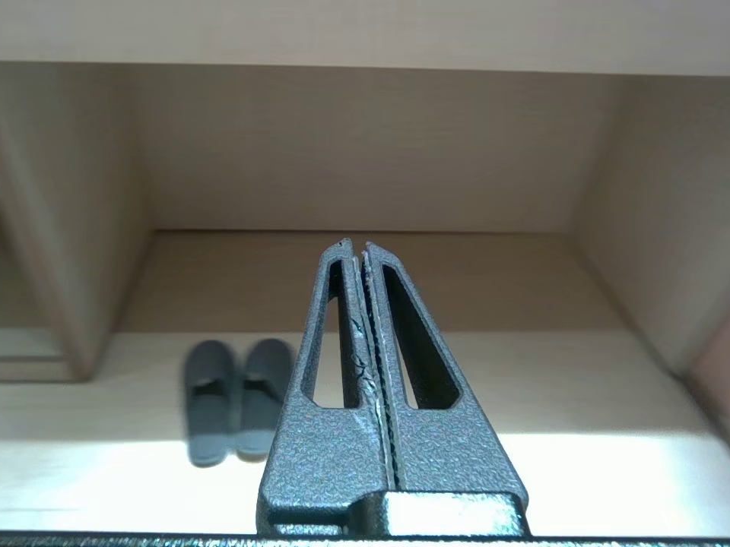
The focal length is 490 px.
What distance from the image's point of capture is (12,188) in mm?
648

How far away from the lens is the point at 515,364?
1038 millimetres

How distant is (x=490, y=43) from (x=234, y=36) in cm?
30.4

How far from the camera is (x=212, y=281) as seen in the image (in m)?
1.16

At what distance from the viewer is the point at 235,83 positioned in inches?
42.81

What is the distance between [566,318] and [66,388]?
1.07 m

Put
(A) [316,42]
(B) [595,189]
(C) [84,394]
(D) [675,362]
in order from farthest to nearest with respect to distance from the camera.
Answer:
(B) [595,189], (D) [675,362], (C) [84,394], (A) [316,42]

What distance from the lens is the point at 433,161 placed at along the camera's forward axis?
1254mm

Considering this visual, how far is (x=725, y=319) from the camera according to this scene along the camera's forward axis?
3.064ft

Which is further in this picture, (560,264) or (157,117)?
(560,264)

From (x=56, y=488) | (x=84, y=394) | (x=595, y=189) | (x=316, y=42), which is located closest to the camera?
(x=316, y=42)

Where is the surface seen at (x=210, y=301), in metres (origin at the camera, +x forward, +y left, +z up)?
(1.104, 0.358, -0.064)

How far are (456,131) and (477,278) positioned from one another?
1.195ft

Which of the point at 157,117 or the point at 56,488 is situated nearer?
the point at 56,488

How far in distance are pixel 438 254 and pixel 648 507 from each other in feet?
2.30

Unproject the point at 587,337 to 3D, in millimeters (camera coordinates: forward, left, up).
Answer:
(1115, -484, -141)

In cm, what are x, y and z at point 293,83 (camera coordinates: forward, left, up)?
(110.2, 16.5, 43.3)

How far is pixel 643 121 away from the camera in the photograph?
1.11 m

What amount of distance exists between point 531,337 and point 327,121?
678 mm

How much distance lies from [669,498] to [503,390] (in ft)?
1.00

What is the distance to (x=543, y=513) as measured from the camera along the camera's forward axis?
2.607 ft

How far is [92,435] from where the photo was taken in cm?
81.8

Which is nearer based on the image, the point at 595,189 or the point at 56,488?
the point at 56,488
